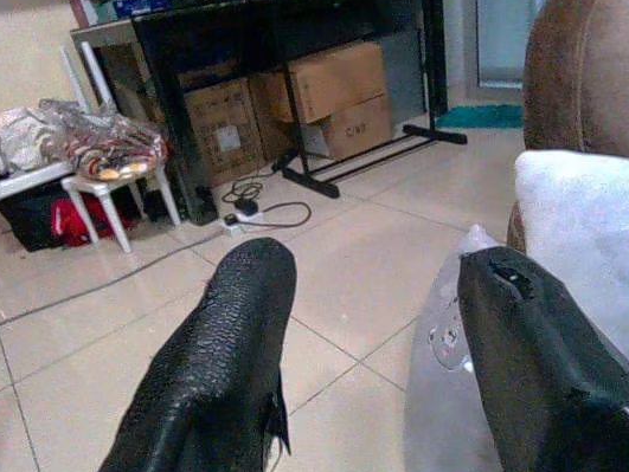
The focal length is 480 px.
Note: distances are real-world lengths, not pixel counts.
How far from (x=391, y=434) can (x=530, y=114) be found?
0.57 meters

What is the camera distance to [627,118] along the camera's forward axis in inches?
25.13

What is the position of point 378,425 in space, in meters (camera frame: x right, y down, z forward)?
(0.114, 0.335, 0.850)

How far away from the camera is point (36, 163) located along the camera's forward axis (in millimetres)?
1742

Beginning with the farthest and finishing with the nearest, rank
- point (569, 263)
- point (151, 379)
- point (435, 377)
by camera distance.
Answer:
point (435, 377), point (569, 263), point (151, 379)

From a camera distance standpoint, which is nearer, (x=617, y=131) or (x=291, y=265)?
(x=291, y=265)

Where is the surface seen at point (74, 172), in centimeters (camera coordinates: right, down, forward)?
(-84.1, -22.5, 173.2)

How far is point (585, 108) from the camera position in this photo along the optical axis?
2.066ft

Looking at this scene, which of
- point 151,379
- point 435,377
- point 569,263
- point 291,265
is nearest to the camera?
point 151,379

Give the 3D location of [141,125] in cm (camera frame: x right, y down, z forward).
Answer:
(-55.2, -35.4, 157.2)

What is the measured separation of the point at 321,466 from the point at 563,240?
620mm

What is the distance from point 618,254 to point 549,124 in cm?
40.8

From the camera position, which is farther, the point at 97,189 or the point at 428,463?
the point at 97,189

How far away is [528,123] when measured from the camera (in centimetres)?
68.7

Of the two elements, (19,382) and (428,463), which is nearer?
(428,463)

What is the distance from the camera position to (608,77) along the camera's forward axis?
62.1cm

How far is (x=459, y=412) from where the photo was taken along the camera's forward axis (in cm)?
51.9

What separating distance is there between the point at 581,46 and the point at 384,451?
684 mm

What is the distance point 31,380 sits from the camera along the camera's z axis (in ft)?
3.77

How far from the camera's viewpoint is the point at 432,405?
0.56 meters

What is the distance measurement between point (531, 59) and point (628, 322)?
1.574 ft

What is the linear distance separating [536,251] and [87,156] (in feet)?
4.81

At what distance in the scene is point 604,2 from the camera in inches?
24.56
